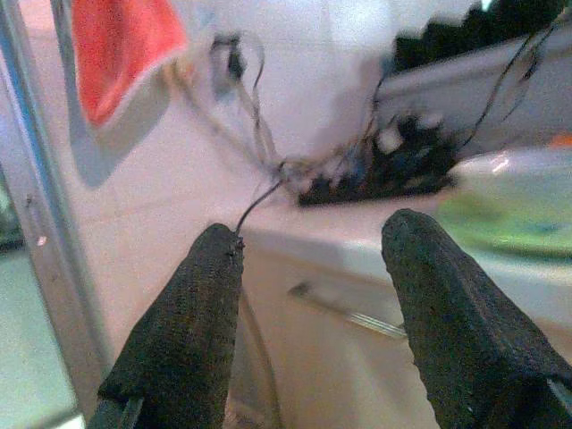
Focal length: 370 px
From the viewpoint of this photo, the spot at pixel (207, 325) is 6.9 centimetres away.
The spot at pixel (310, 58) lies at roughly 81.8 centimetres from the camera.
The depth of the spot at pixel (69, 330) is 67.9 centimetres.
Seen from the camera, of the spot at pixel (254, 36) and the spot at pixel (227, 348) the further one is the spot at pixel (254, 36).
Looking through the camera, the spot at pixel (364, 82) is about 92.5 centimetres away.
The spot at pixel (171, 121) lies at roughly 64.2 centimetres from the camera.
